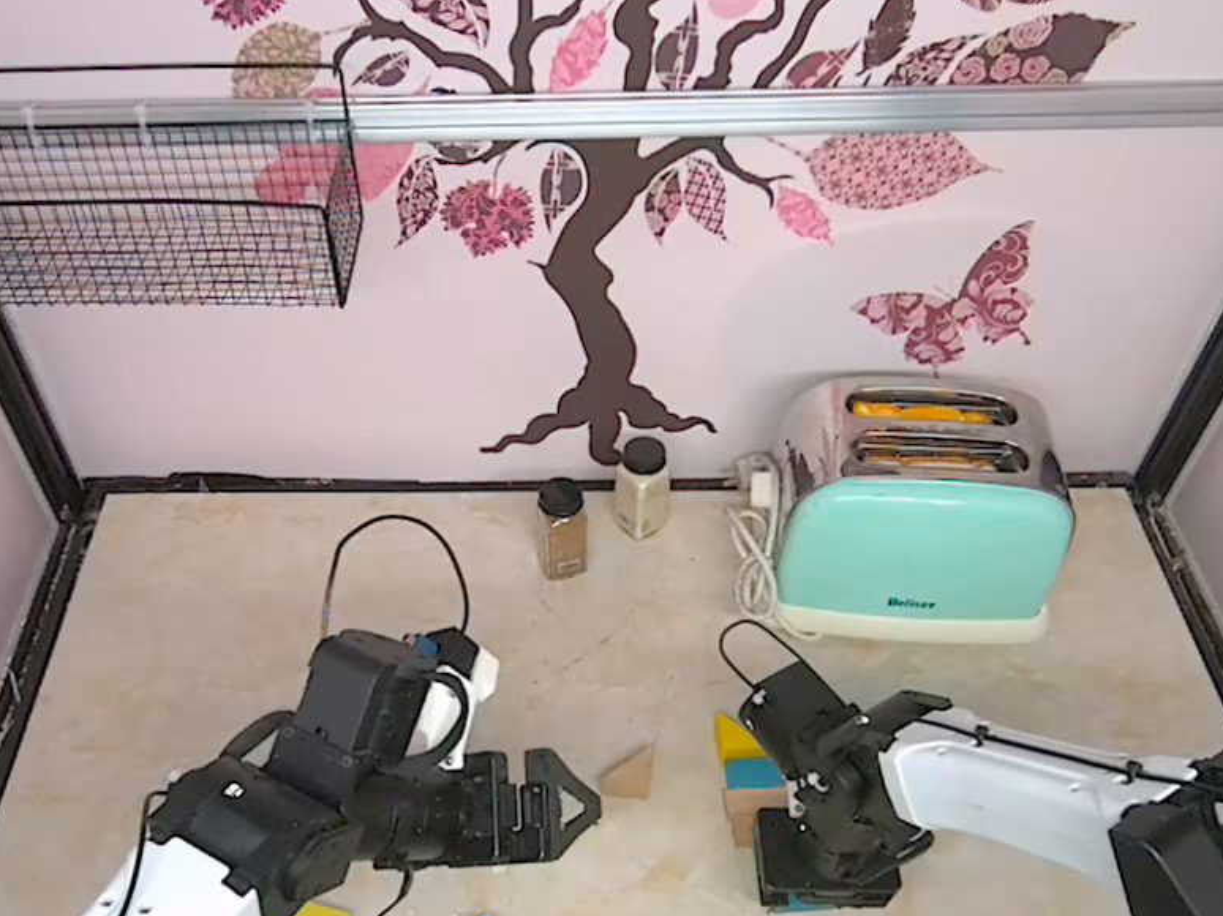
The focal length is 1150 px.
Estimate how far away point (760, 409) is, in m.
1.21
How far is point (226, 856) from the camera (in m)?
0.53
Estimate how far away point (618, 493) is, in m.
1.16
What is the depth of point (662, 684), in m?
1.08
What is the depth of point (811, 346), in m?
1.17
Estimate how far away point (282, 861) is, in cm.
53.4
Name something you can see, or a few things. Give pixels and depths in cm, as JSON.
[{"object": "brown spice jar", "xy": [566, 537], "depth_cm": 112.8}, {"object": "pale spice jar", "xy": [642, 487], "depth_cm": 113.6}, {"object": "mint green toaster", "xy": [915, 510], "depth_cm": 99.2}, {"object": "white toaster power cord", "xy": [759, 480], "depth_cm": 109.2}]
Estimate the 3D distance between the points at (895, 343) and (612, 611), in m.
0.40
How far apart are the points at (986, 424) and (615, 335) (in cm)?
36.4
